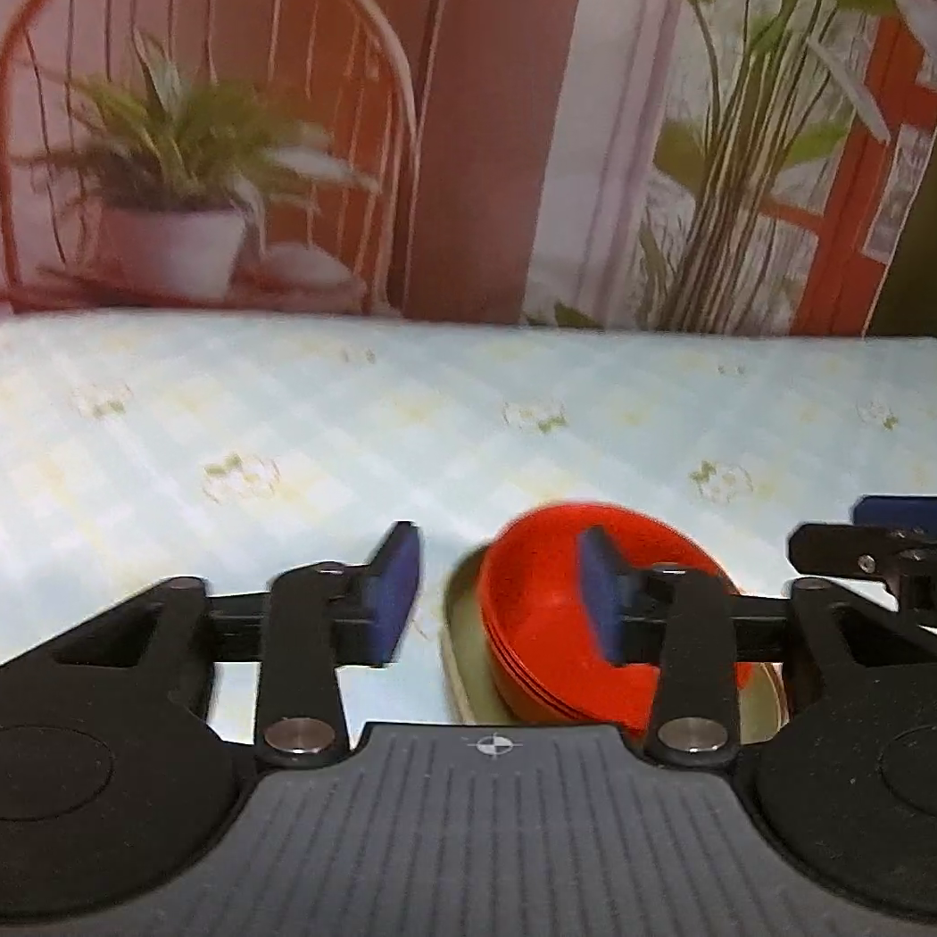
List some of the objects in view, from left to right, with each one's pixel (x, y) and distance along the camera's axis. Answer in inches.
green plate: [475, 697], 9.9 in
red bowl: [538, 630], 10.9 in

